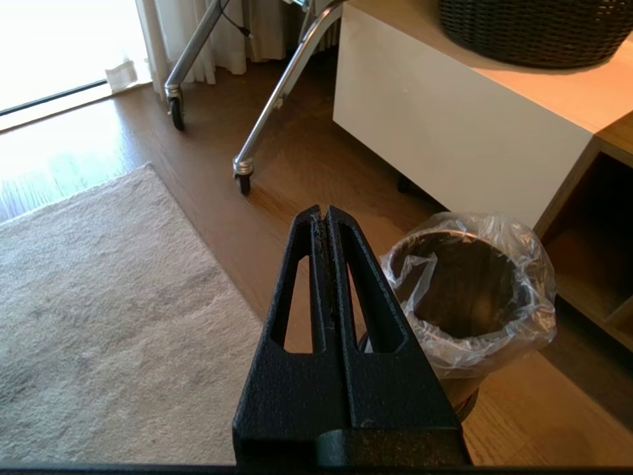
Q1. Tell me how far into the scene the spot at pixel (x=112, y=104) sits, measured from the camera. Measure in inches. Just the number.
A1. 55.8

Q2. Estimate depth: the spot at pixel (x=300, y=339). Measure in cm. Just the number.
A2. 84.0

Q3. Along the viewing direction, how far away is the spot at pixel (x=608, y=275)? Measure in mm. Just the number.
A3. 840

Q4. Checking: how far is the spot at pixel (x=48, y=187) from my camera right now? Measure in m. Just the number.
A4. 1.133

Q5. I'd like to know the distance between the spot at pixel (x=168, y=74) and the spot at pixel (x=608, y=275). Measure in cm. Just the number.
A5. 134.8

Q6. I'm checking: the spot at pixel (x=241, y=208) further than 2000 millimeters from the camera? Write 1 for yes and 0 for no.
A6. 0

